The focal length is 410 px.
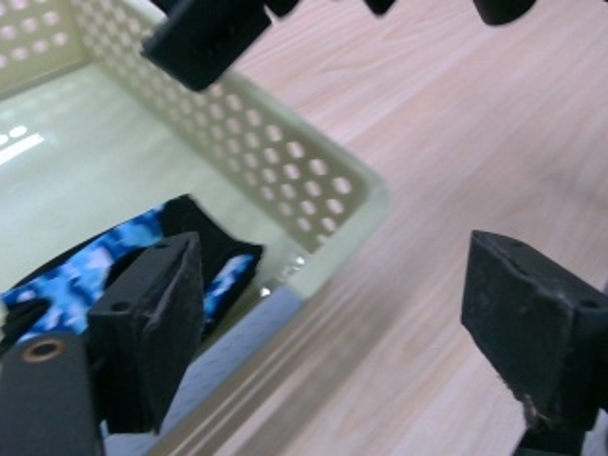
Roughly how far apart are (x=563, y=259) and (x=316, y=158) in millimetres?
188

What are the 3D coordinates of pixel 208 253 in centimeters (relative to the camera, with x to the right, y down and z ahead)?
(-5.0, 1.3, 21.5)

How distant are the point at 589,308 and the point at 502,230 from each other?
0.230 metres

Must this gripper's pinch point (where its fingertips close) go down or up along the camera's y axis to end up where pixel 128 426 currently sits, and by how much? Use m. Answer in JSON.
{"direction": "down", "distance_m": 0.026}

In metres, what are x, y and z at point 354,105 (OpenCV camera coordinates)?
(0.041, -0.100, 0.338)

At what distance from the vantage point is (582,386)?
6.9 cm

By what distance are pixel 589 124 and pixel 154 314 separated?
1.333 feet

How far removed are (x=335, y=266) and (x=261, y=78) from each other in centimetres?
24.1

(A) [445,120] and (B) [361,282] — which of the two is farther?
(A) [445,120]

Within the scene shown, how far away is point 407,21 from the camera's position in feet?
1.382

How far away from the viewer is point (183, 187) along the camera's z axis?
27.1 centimetres

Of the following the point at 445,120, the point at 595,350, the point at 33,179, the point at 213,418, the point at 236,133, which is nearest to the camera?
the point at 595,350

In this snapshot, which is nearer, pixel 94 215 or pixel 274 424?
pixel 274 424

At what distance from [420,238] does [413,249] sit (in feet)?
0.037

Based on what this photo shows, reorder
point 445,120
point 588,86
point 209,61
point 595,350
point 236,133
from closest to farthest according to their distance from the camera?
1. point 595,350
2. point 209,61
3. point 236,133
4. point 445,120
5. point 588,86

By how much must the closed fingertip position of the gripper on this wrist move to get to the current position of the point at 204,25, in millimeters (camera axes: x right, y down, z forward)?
(-42, -74, 22)

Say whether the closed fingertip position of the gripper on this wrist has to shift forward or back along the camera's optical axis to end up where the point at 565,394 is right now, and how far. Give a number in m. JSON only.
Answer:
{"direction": "back", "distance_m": 0.044}

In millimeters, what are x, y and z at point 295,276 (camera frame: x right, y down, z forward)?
(-3, 18, 151)

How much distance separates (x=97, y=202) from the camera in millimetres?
258

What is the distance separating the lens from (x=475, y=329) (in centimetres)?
9.5

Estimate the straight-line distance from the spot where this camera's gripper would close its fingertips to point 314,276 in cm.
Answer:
4.0

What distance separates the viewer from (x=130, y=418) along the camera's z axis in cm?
6.9

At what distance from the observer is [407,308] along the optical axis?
0.239 meters

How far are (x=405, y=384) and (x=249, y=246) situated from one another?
108 mm

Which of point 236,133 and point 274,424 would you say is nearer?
point 274,424

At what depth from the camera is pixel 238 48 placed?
0.466ft

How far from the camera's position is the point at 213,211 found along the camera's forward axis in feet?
0.858
